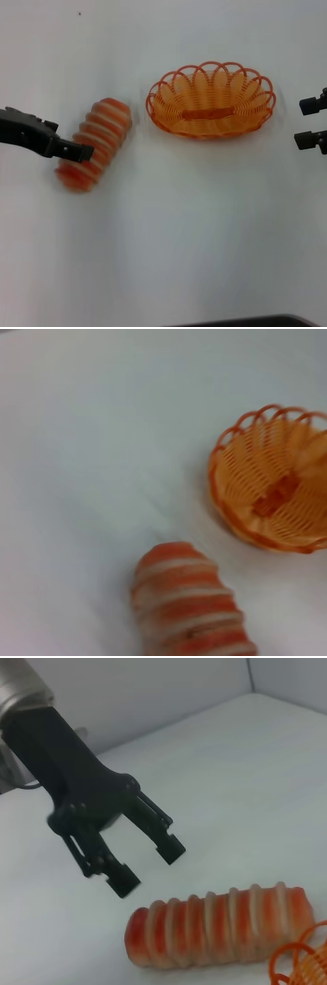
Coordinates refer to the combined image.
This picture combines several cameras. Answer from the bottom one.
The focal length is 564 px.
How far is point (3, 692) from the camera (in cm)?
37.1
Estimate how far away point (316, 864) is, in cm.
54.6
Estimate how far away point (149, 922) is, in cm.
47.3
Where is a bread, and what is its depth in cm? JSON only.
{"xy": [221, 924], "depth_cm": 45.2}
